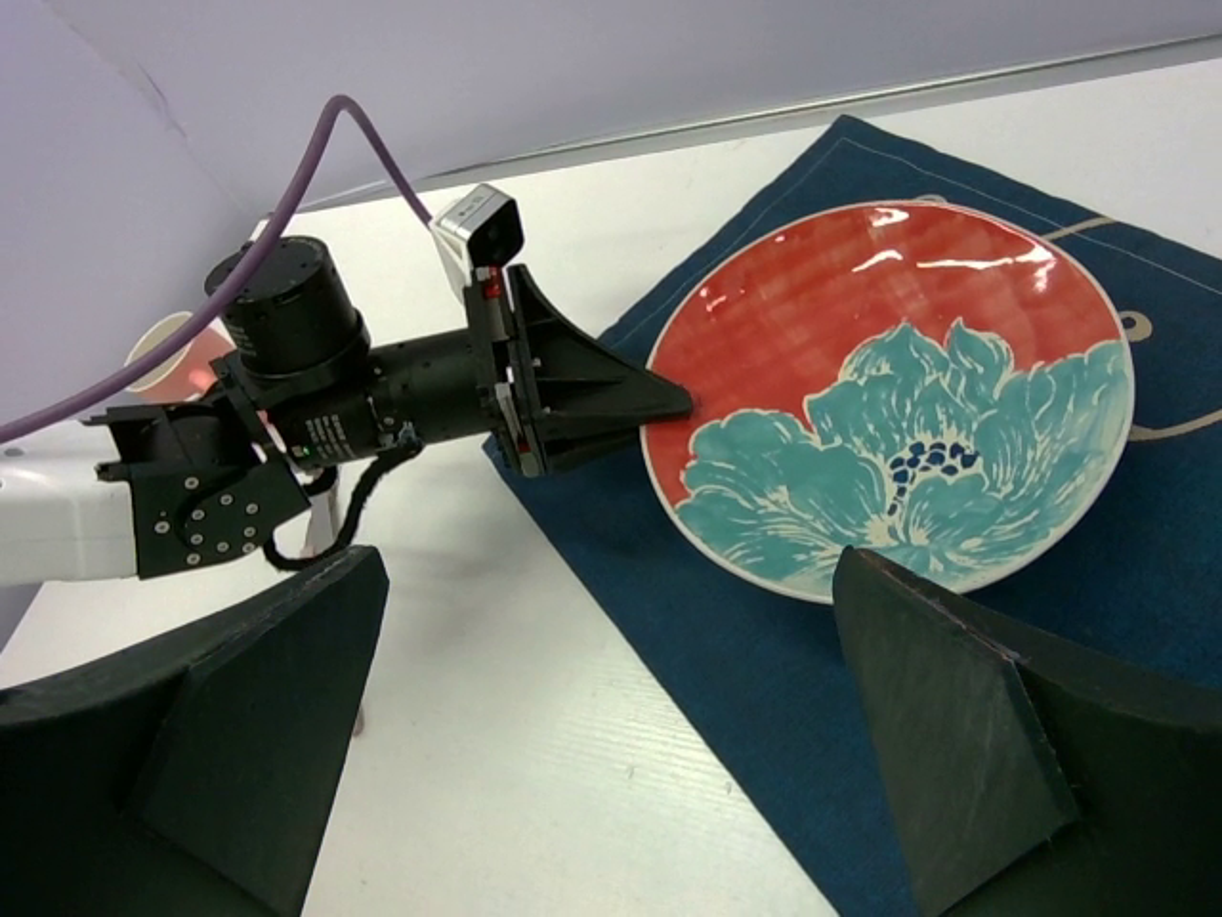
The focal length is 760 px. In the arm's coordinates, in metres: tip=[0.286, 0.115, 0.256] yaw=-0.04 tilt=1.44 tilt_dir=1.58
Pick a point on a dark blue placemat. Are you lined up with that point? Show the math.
Dark blue placemat: pixel (745, 658)
Going straight down, the gripper lands at: (836, 777)
Error right in the picture ≈ -0.036 m
Error up in the picture ≈ 0.061 m
Picture right, in the arm's axes = (cos(yaw), sin(yaw)) = (cos(-0.04), sin(-0.04)) = (0.999, -0.040)
Picture up, in the arm's axes = (-sin(yaw), cos(yaw)) = (0.040, 0.999)
Move = error right × picture right + error up × picture up = -0.036 × (0.999, -0.040) + 0.061 × (0.040, 0.999) = (-0.034, 0.062) m
New position = tip + move = (0.286, 0.115) + (-0.034, 0.062) = (0.252, 0.177) m
Distance to move = √((-0.034)² + 0.062²) = 0.071 m
Lined up (within 0.02 m)? 0.071 ≥ 0.02, so no
